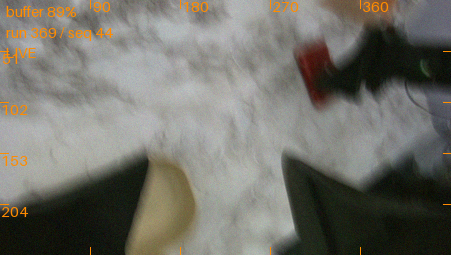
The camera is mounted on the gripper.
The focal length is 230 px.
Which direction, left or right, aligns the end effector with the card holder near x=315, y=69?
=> Right
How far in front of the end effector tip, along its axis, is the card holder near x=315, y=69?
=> 261mm
